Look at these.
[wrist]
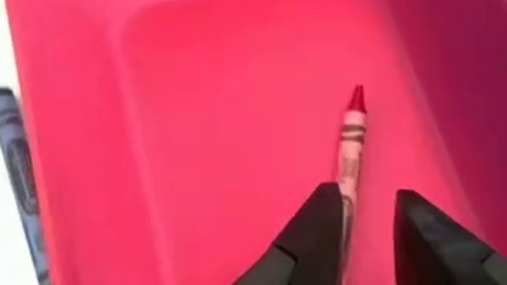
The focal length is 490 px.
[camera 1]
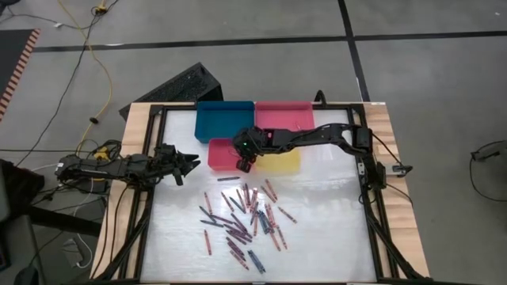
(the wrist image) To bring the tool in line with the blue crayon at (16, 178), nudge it left.
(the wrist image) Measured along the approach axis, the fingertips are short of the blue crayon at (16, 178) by 6.4 cm.
